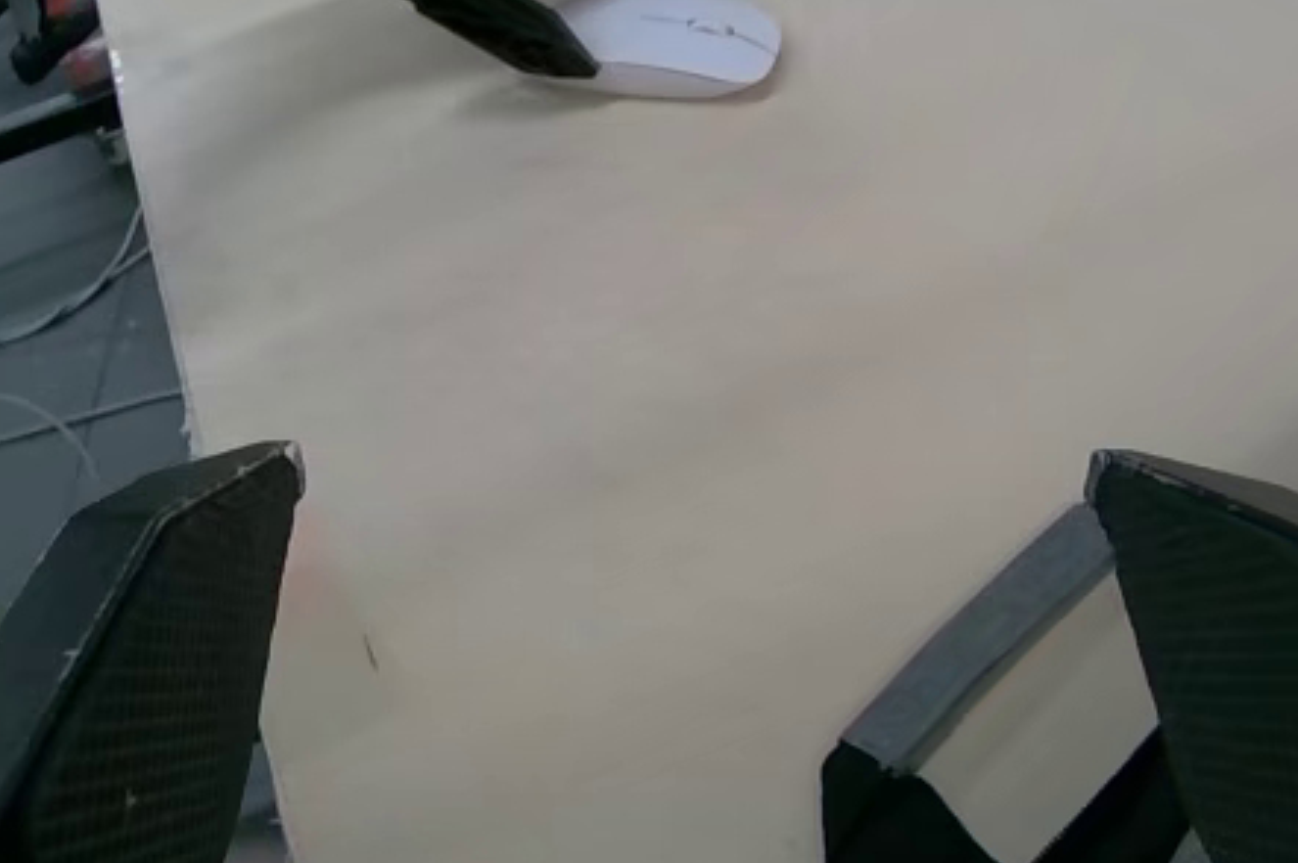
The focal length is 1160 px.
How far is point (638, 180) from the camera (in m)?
0.409
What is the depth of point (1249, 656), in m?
0.079
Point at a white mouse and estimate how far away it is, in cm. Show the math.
Position in the image: (668, 45)
Endpoints: (585, 44), (779, 44)
Span in pixels = 779 - 585 = 194 px
True span ~ 7.6 cm
Depth = focal length * true span / span in pixels = 1160 * 7.6 / 194 = 45.4 cm
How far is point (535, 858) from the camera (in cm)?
24.8
